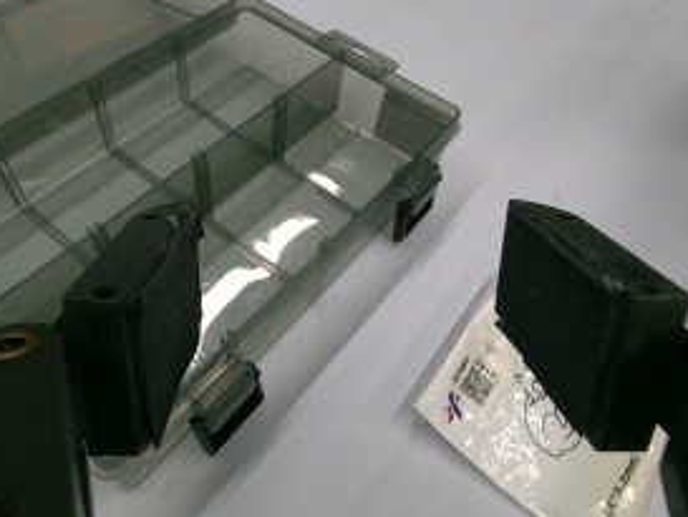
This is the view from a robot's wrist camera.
Say the depth of the spot at (124, 276). Answer in centimeters. Roughly is fine.
The spot at (124, 276) lies at roughly 8 cm from the camera.

Say the depth of the spot at (278, 54). Answer in centimeters. Roughly is fine.
The spot at (278, 54) lies at roughly 28 cm from the camera.

Say the depth of the spot at (167, 26). Answer in centimeters. Roughly is fine.
The spot at (167, 26) lies at roughly 30 cm from the camera.

